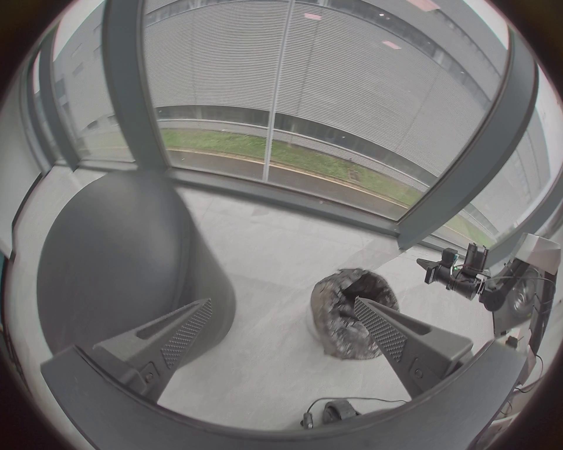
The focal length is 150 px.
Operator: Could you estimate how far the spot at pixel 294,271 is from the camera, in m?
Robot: 0.593
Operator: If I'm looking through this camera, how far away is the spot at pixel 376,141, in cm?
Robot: 48.7
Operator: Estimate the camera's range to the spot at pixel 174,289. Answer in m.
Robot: 0.112
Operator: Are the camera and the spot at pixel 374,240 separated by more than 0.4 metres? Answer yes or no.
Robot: Yes
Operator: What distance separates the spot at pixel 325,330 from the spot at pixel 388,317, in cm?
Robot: 29.3
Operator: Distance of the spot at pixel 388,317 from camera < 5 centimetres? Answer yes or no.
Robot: No
